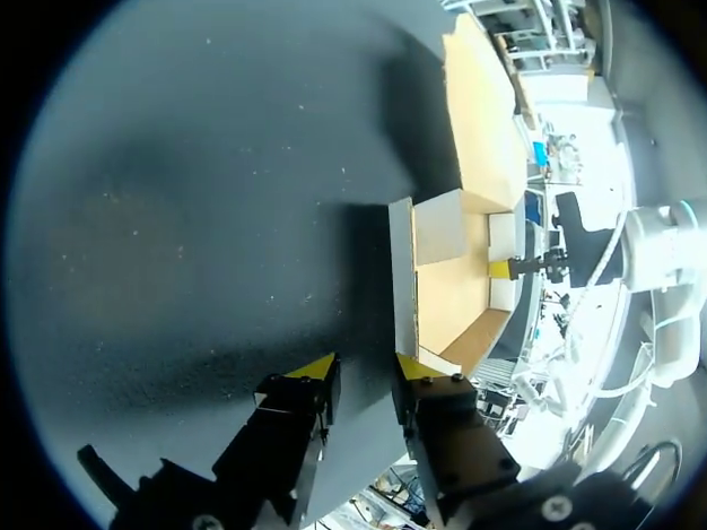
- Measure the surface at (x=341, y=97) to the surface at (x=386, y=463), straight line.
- 30.4 cm
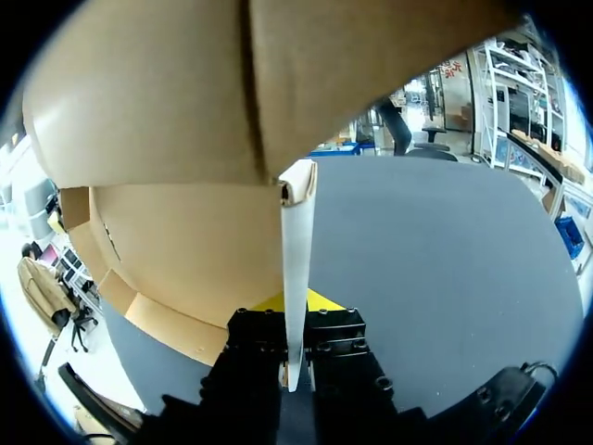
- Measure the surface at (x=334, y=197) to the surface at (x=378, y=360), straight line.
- 28.1 cm
